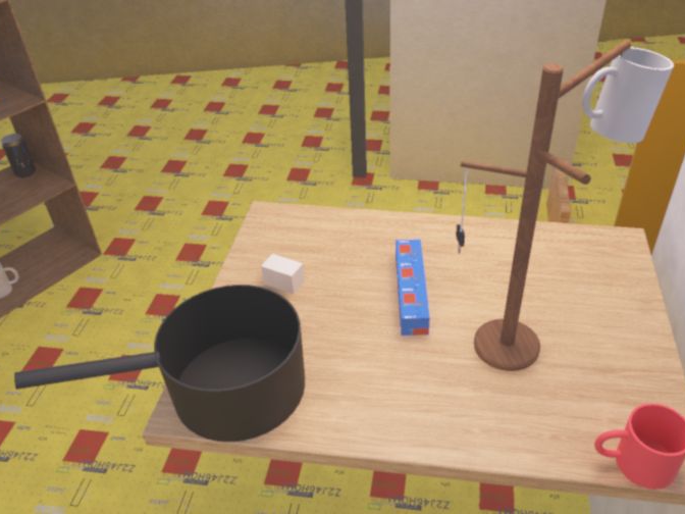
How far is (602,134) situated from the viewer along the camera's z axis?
884 millimetres

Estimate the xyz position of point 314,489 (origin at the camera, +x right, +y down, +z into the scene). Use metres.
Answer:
(-0.072, 0.602, 1.729)

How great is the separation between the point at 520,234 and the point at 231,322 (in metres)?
0.46

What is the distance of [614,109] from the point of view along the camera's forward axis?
859mm

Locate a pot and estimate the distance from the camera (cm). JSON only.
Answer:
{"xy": [215, 357], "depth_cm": 104.1}

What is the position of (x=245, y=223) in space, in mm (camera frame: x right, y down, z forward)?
(-190, -65, 1308)

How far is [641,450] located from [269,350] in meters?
0.55

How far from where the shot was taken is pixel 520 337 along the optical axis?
1028mm

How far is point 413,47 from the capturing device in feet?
7.96

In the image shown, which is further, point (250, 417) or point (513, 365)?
point (513, 365)

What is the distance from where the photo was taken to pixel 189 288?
2347 millimetres

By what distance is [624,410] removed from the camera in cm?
92.9

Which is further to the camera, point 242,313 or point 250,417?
point 242,313

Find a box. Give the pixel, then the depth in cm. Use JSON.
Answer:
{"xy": [282, 273], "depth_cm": 112.7}

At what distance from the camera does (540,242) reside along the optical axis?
1.23 meters

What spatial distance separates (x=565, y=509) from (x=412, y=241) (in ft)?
3.02

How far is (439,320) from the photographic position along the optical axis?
1.08 meters

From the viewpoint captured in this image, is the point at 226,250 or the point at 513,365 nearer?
the point at 513,365

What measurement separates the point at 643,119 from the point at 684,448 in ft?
1.41

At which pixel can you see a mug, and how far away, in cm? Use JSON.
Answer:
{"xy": [628, 95], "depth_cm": 84.0}
